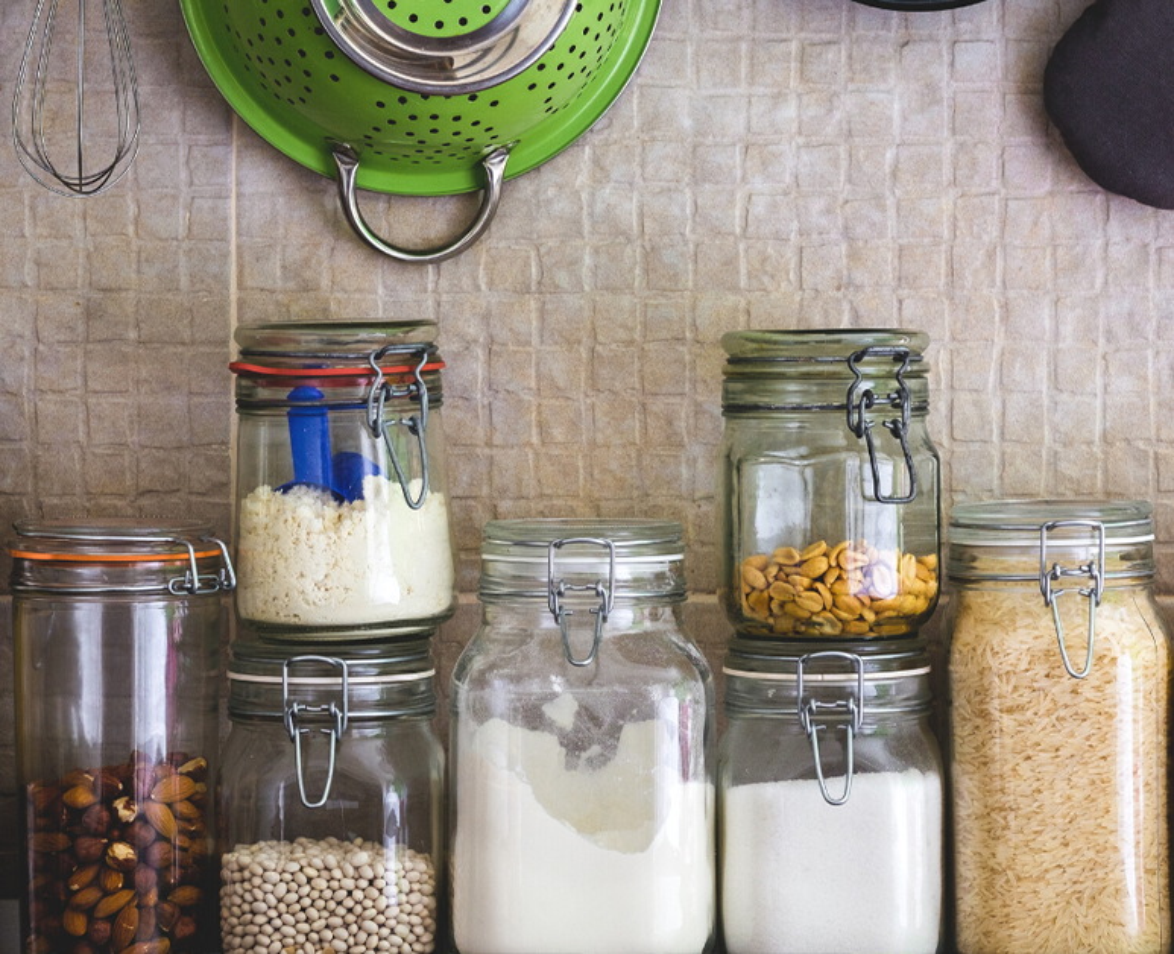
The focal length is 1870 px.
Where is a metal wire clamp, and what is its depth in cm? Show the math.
Location: (409, 421)
Opposite edges: (394, 345), (413, 509)
Span in the image = √((413 − 394)² + (509 − 345)²) = 165 px
Real span ≈ 8.1 cm
Distance from the camera = focal length × real span ÷ span in the image = 1870 × 8.1 ÷ 165 = 91.8 cm
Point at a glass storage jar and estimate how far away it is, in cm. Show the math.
Location: (340, 480)
Opposite edges: (334, 322), (347, 638)
Span in the image = √((347 − 334)² + (638 − 322)²) = 316 px
Real span ≈ 15.5 cm
Distance from the camera = focal length × real span ÷ span in the image = 1870 × 15.5 ÷ 316 = 91.7 cm
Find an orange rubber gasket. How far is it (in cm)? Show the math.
Location: (113, 556)
Opposite edges: (8, 553), (220, 555)
Span in the image = √((220 − 8)² + (555 − 553)²) = 212 px
Real span ≈ 10.3 cm
Distance from the camera = focal length × real span ÷ span in the image = 1870 × 10.3 ÷ 212 = 90.9 cm
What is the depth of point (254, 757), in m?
0.919
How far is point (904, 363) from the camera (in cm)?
91.9
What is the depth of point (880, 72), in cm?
103.3
